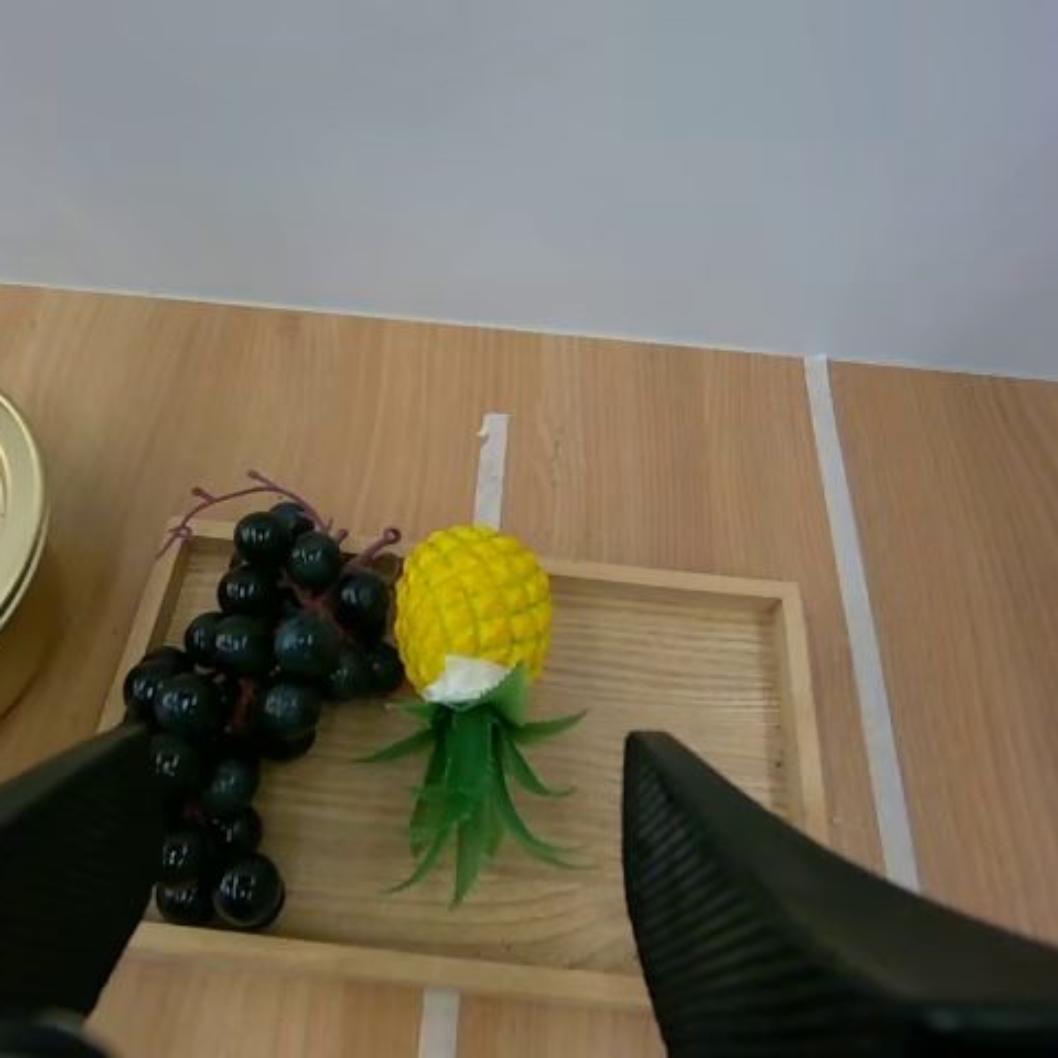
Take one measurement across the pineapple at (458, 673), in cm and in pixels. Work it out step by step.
Actual size: about 10.7 cm
Edges: (427, 540), (499, 840)
Size in the image = sqrt((499 - 427)^2 + (840 - 540)^2) = 309 px
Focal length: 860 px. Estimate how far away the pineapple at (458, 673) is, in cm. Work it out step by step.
Distance = focal length * actual size / size in the image = 860 * 10.7 / 309 = 29.8 cm
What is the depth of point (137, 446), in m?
0.40
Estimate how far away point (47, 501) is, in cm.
30.1
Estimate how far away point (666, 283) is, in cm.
41.9
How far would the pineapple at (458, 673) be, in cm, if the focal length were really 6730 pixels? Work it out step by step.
Distance = focal length * actual size / size in the image = 6730 * 10.7 / 309 = 233.0 cm
